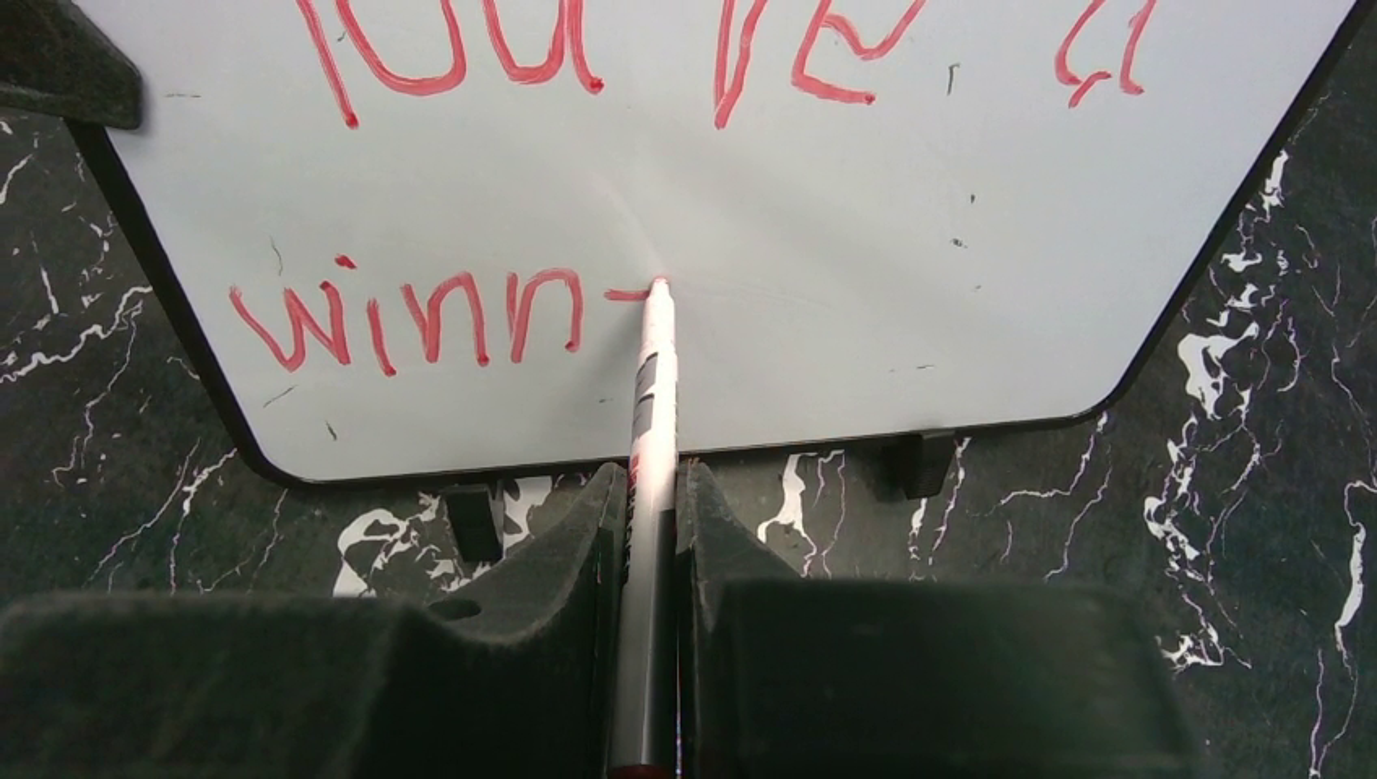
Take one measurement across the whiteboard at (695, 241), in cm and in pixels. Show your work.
Actual size ~ 28.2 cm
Edge pixels: (161, 241), (1205, 241)
Size in pixels = 1205 - 161 = 1044 px
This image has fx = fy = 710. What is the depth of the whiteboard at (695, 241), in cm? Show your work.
Depth = focal length * actual size / size in pixels = 710 * 28.2 / 1044 = 19.2 cm
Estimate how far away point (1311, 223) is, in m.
0.35
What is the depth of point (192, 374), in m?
0.24
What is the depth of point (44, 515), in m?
0.22
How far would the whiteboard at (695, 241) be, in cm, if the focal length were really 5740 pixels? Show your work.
Depth = focal length * actual size / size in pixels = 5740 * 28.2 / 1044 = 155.0 cm
